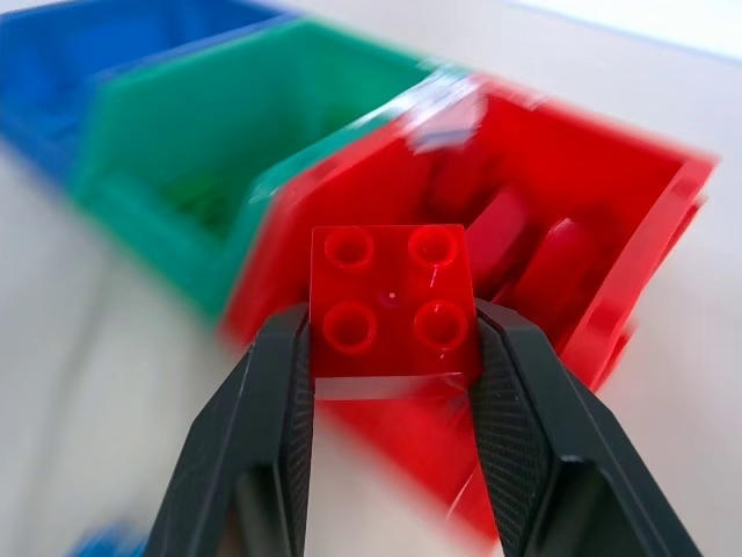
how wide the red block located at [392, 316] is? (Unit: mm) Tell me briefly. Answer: I'd estimate 32 millimeters.
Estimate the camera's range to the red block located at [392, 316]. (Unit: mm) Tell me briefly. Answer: Looks like 88 millimeters.
